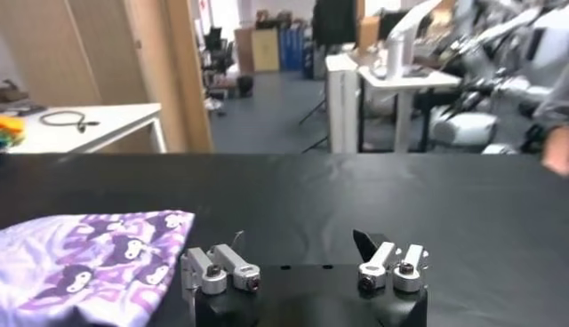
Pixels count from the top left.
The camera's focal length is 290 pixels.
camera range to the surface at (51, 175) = 2 feet.
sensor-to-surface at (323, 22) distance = 7 feet.
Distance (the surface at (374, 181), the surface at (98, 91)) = 8 feet.
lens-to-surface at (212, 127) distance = 12 feet.
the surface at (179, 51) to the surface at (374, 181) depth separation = 6 feet.
